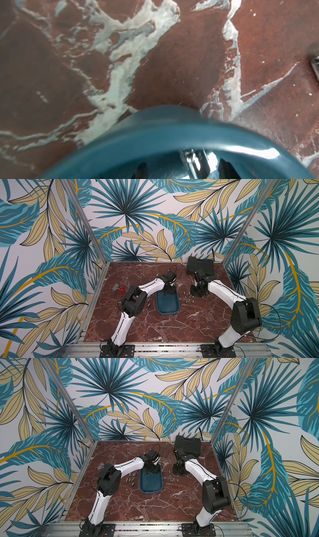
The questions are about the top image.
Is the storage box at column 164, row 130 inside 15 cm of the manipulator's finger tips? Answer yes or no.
Yes
